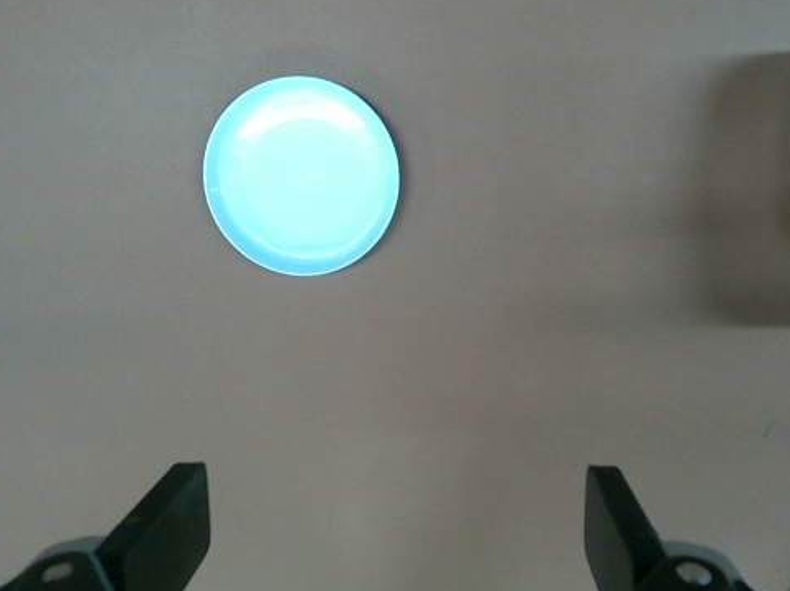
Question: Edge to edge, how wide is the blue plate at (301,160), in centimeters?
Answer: 18.3 centimeters.

